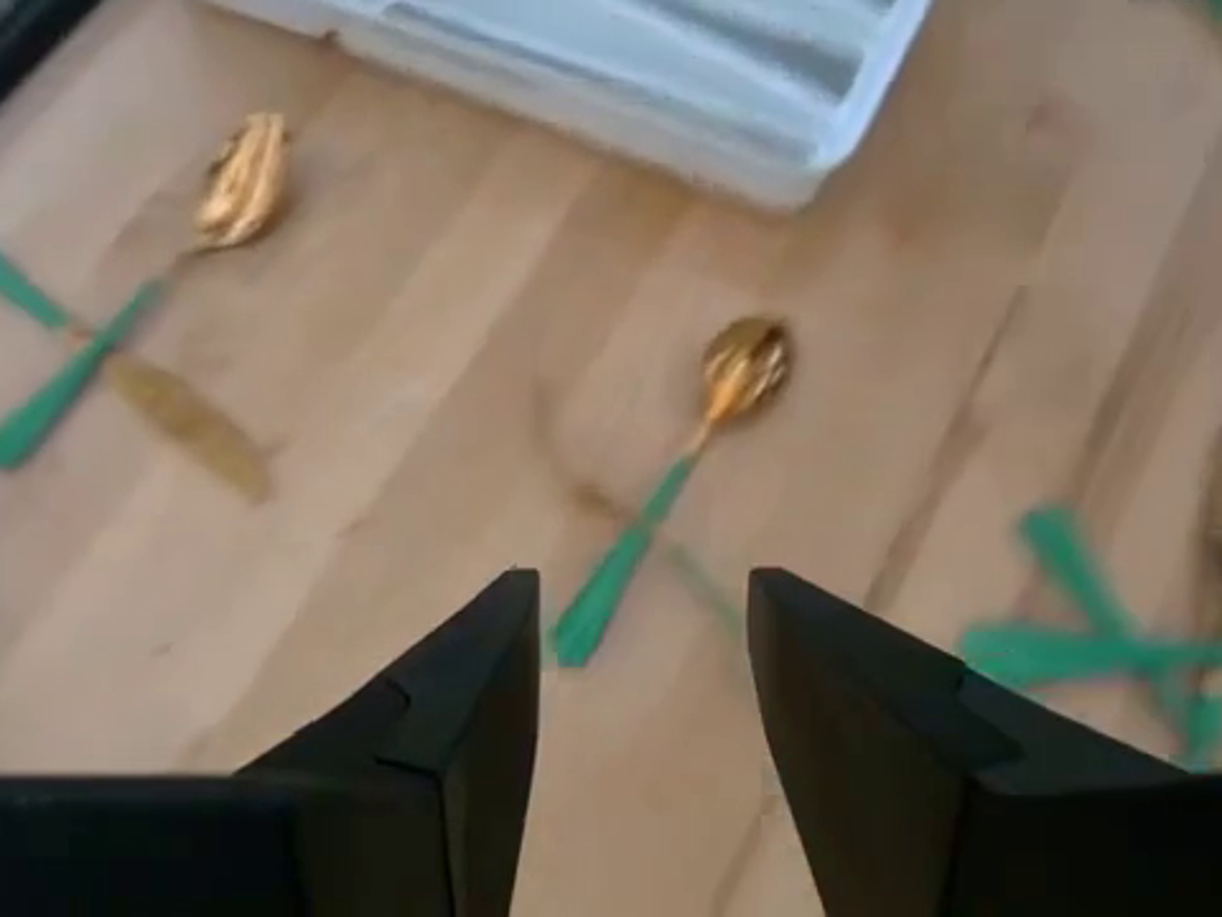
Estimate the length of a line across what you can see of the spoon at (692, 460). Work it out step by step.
Actual size ≈ 16.4 cm
Edge pixels: (579, 666), (771, 318)
Size in the image = √((771 − 579)² + (666 − 318)²) = 397 px
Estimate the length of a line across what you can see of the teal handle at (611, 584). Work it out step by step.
Actual size ≈ 8.9 cm
Edge pixels: (558, 661), (689, 475)
Size in the image = √((689 − 558)² + (661 − 475)²) = 228 px
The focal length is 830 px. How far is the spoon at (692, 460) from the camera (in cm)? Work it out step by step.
Depth = focal length × actual size ÷ size in the image = 830 × 16.4 ÷ 397 = 34.3 cm
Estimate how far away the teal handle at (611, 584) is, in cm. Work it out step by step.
Depth = focal length × actual size ÷ size in the image = 830 × 8.9 ÷ 228 = 32.4 cm
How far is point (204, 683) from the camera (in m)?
0.320
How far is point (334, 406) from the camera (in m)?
0.355
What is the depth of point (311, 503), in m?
0.341
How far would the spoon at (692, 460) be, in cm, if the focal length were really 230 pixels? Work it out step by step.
Depth = focal length × actual size ÷ size in the image = 230 × 16.4 ÷ 397 = 9.5 cm
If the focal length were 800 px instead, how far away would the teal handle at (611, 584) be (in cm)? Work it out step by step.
Depth = focal length × actual size ÷ size in the image = 800 × 8.9 ÷ 228 = 31.2 cm
